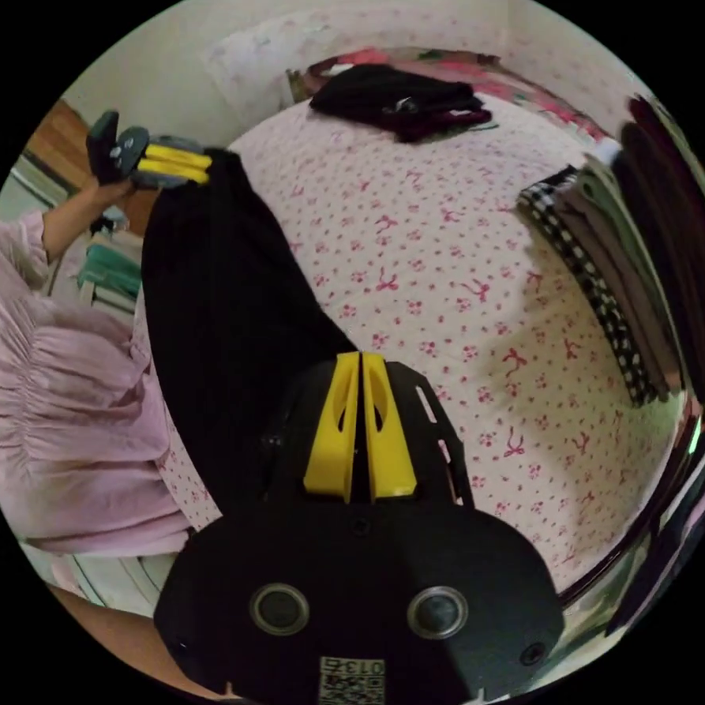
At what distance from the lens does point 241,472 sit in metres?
0.194

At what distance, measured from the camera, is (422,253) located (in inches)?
8.62

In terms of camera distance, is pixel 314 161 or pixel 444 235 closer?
pixel 444 235

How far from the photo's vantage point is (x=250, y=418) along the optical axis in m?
0.203

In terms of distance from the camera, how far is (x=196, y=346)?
23.1 centimetres

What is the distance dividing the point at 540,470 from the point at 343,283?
0.946 ft

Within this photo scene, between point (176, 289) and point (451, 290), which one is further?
point (176, 289)

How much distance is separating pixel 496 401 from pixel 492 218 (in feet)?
0.717

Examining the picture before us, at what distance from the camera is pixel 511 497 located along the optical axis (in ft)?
0.514

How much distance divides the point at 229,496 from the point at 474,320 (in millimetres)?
316

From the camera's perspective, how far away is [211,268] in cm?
24.9

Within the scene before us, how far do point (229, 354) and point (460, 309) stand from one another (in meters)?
0.245

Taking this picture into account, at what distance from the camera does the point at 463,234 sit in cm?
21.5

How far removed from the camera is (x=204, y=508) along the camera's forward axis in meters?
0.214

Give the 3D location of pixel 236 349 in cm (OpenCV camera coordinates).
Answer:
(-12.4, -0.4, 21.9)

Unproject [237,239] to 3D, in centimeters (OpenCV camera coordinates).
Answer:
(-15.4, -15.0, 25.1)

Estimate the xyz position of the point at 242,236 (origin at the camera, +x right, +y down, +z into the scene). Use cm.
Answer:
(-14.7, -15.4, 25.2)

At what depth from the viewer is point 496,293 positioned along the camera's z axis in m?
0.197

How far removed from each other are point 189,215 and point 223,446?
37.6 cm

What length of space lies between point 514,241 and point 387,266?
0.534 feet
